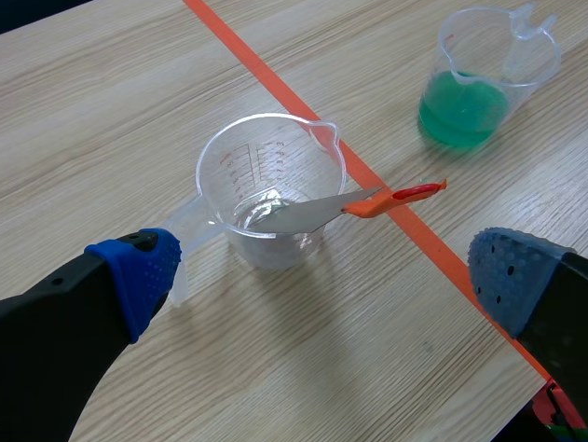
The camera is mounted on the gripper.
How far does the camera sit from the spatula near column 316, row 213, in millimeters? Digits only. 216
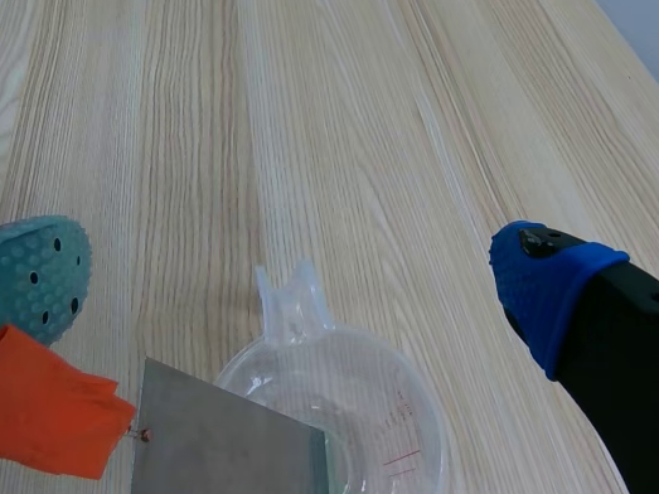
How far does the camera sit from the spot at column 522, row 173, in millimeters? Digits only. 379
